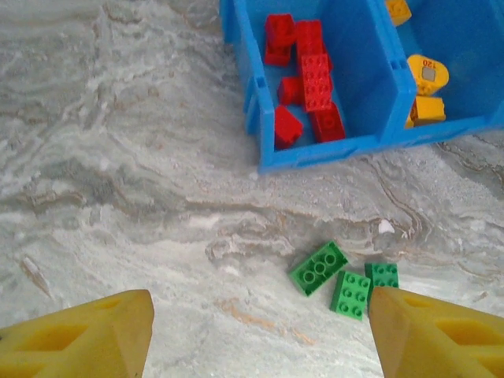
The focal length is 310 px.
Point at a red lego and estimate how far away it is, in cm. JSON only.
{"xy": [317, 84], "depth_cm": 36.1}
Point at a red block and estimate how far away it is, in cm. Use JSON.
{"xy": [326, 121], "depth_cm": 38.5}
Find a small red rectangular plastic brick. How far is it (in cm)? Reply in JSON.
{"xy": [280, 29], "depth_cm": 38.7}
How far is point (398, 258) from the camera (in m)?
0.384
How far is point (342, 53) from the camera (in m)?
0.392
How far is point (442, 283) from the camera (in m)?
0.384
